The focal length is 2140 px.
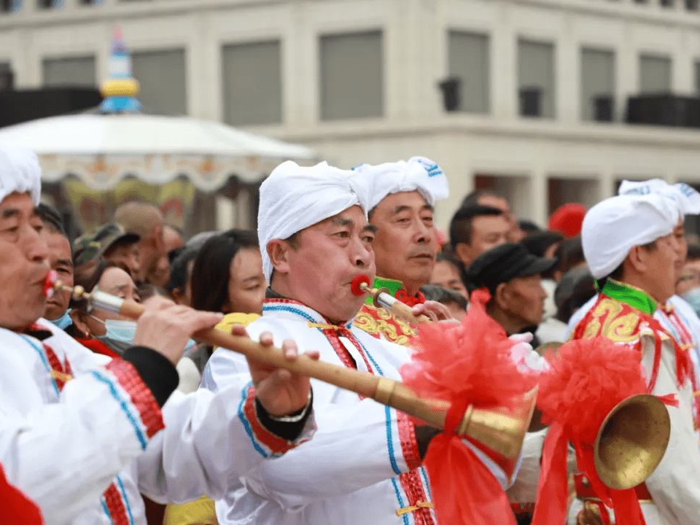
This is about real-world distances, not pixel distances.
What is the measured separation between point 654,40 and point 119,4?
14.2 m

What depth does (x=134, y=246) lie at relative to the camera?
466 inches

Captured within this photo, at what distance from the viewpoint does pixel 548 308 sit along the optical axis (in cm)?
1411

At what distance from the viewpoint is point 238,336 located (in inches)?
202

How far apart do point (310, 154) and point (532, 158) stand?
96.3 feet

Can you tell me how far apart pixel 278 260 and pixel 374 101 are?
1716 inches

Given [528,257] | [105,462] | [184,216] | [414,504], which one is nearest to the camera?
[105,462]

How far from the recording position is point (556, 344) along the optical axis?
929cm

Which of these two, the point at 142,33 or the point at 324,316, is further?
the point at 142,33

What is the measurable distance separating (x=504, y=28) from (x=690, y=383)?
1637 inches

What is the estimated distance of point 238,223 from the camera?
128 ft

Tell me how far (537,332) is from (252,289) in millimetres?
2618

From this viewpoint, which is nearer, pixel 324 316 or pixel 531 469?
pixel 324 316

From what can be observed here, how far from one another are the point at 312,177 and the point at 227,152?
44.4 ft

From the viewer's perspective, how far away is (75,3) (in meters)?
55.9

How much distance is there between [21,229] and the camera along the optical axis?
515 cm

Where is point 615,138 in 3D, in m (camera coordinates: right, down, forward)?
(6.77, -3.18, 54.73)

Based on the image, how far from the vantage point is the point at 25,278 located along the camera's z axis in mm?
5074

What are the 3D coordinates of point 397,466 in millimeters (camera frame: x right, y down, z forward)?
(130, 553, 5820)

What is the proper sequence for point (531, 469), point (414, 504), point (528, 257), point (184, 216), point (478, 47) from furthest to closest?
1. point (478, 47)
2. point (184, 216)
3. point (528, 257)
4. point (531, 469)
5. point (414, 504)

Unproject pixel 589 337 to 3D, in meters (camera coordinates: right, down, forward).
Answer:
(1.02, 0.32, 9.15)

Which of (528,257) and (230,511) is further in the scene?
(528,257)

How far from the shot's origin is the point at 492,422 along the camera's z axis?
5.29 m
